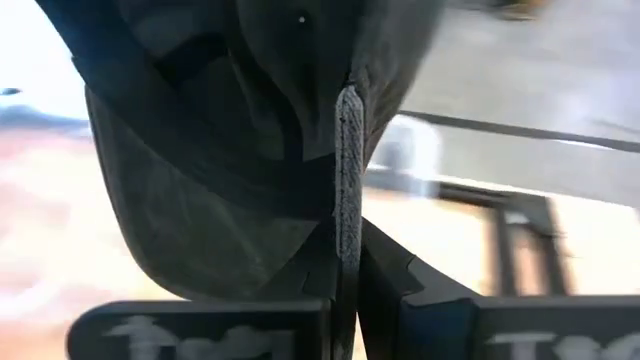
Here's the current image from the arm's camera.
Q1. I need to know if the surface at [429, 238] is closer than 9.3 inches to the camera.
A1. No

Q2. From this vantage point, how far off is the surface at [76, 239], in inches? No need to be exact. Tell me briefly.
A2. Estimated at 17 inches.

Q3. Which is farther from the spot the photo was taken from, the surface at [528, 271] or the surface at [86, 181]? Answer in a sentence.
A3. The surface at [86, 181] is the farther one.

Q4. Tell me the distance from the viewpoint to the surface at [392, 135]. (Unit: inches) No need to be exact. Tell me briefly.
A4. Somewhere near 21 inches.

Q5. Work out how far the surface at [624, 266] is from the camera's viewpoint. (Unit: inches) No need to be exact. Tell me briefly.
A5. 16 inches, roughly.

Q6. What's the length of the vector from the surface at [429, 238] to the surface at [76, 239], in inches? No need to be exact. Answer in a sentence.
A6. I'd say 19 inches.

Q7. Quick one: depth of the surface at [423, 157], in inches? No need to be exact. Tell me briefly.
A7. Estimated at 20 inches.

